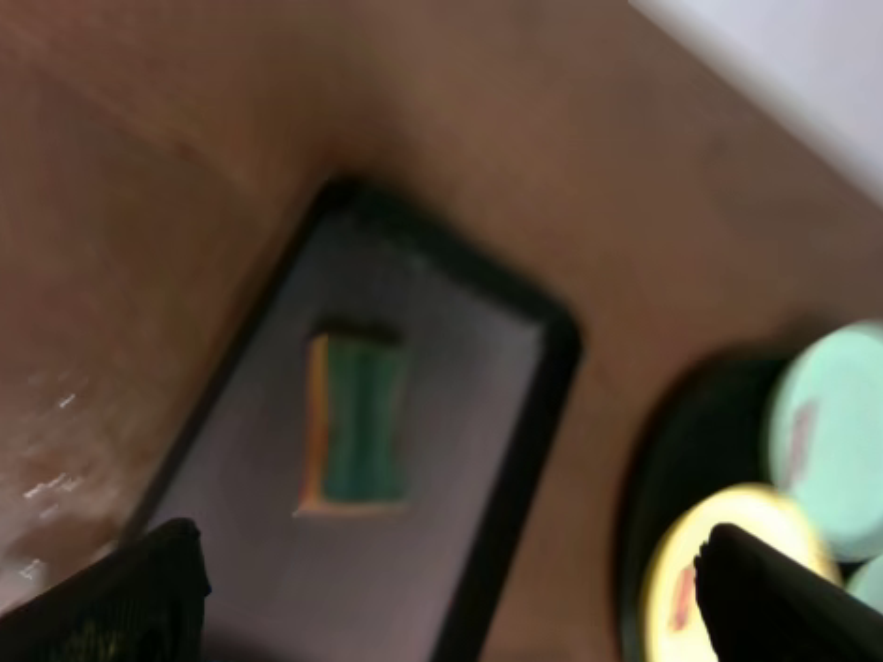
How far do the arm's fingertips sit from the small rectangular tray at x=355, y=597?
1. 2 in 2. 21 in 3. 5 in 4. 10 in
4
